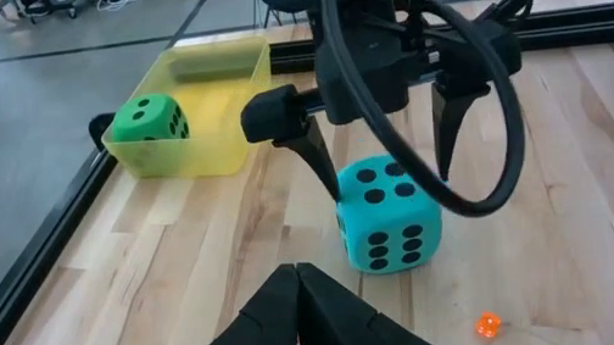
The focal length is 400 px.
(1) Which way across the photo must the teal die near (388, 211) be dragged so that it reaches the green dice? Answer right or left.
Solution: left
(2) Fingers open to 1.7 in. Is the green dice narrow enough for them? Yes or no?
Solution: no
(3) Along the camera's depth axis, is the green dice closer or farther than the teal die?
Solution: farther
(4) As the frame is displayed, does the teal die sit down or up from the green dice?
Solution: down
